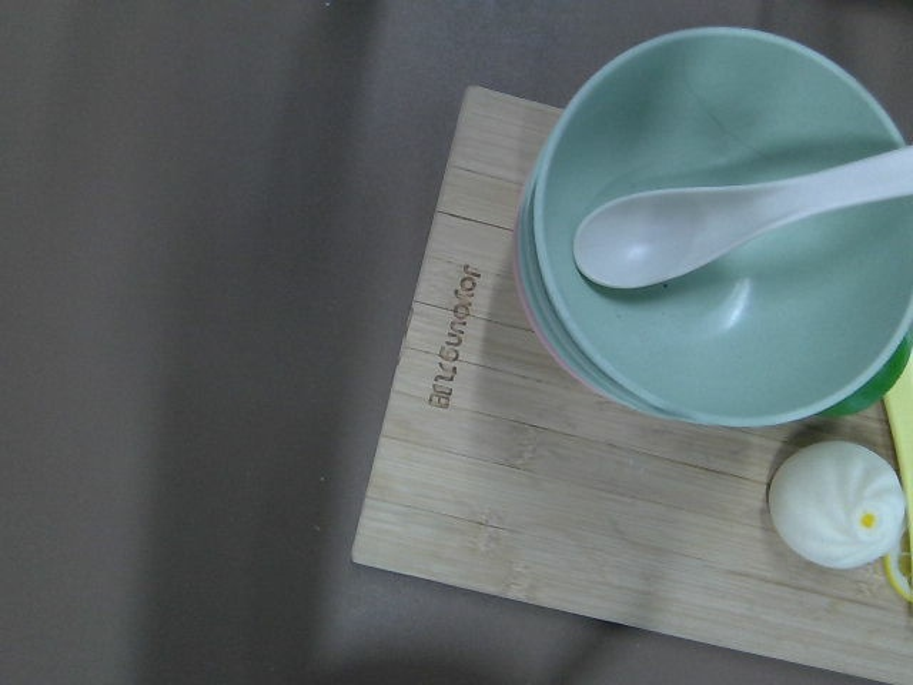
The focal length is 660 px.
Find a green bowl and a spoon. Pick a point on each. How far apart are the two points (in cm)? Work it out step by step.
Green bowl: at (762, 338), depth ~ 25.7 cm
Spoon: at (645, 239), depth ~ 25.7 cm
Gap across the image ~ 6.0 cm
Depth gap = 25.7 - 25.7 = 0.0 cm
Straight-line distance = sqrt(gap across the image**2 + depth gap**2) = sqrt(6.0**2 + 0.0**2) = 6.0 cm
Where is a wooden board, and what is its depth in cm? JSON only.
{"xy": [534, 491], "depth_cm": 32.4}
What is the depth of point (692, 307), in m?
0.268
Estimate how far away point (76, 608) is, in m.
0.333
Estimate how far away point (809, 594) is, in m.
0.333
